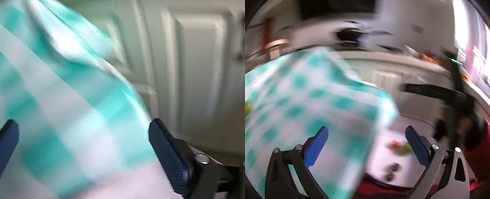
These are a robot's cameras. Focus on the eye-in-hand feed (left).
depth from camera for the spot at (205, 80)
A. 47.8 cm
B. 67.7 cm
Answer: A.
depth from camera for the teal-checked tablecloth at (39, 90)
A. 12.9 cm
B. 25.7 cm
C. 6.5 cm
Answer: B.
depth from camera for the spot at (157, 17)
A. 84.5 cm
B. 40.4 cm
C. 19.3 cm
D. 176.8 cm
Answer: B.
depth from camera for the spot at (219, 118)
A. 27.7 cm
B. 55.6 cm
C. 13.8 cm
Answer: B.
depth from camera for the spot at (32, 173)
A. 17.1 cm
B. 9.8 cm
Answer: A.
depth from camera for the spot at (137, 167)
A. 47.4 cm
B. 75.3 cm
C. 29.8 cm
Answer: C.
